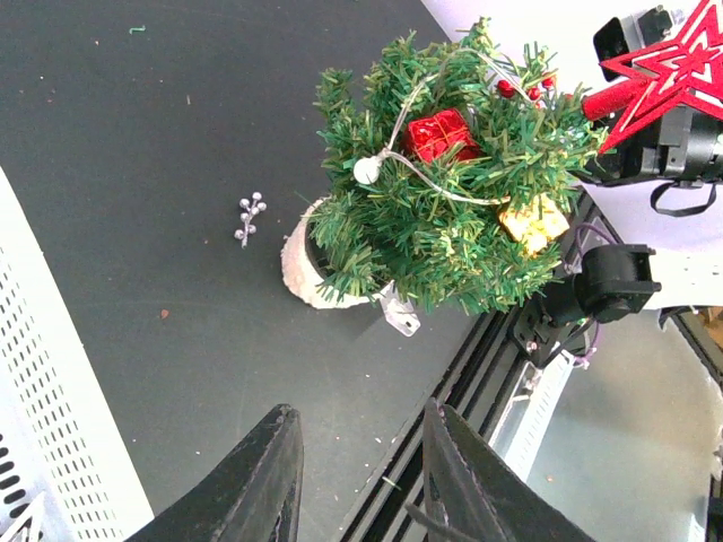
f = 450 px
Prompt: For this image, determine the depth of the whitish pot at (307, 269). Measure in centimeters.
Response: 37.8

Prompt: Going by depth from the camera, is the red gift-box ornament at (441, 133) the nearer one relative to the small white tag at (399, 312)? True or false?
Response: true

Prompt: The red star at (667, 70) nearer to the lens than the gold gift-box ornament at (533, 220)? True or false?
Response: true

